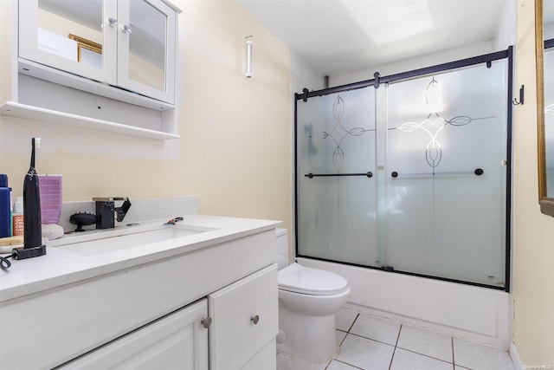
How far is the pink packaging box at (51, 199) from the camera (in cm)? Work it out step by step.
Endpoints: (50, 174), (50, 224)
Actual size ≈ 16.8 cm
Apparent size = 224 - 174 = 50 px
Focal length ≈ 270 px
Depth = focal length × actual size / apparent size = 270 × 16.8 / 50 = 90.7 cm
